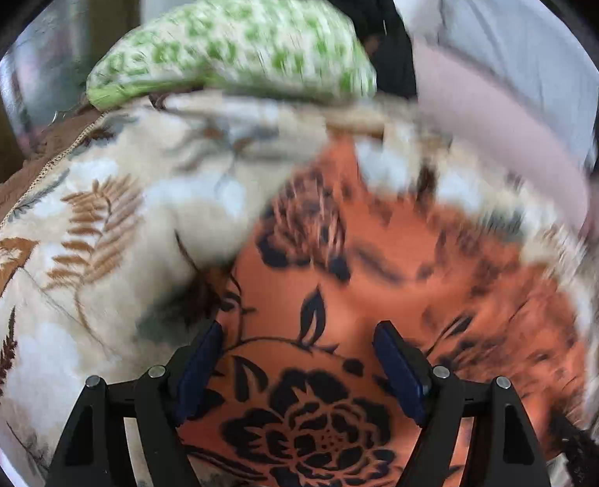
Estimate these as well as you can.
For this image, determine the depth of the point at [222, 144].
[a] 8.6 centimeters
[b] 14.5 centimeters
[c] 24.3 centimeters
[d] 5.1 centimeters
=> c
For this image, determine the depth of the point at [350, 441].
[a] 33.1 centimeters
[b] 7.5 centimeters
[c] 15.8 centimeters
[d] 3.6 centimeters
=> b
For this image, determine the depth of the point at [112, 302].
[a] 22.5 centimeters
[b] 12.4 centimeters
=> b
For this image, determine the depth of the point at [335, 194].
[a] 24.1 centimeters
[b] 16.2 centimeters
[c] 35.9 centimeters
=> b
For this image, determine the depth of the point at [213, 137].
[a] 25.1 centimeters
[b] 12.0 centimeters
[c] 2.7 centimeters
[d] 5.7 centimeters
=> a
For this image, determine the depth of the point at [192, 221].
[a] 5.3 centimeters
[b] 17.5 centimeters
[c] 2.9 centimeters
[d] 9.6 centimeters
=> b
